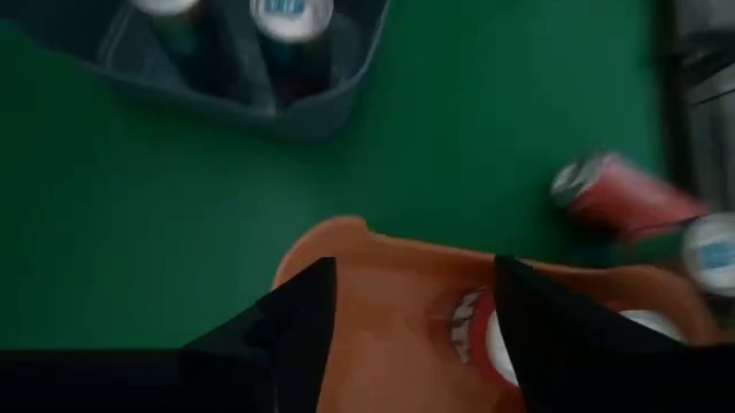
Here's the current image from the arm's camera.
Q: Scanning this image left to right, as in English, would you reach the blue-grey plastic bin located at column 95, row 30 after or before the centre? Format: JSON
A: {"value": "before"}
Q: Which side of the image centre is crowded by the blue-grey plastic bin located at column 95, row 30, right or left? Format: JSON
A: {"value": "left"}
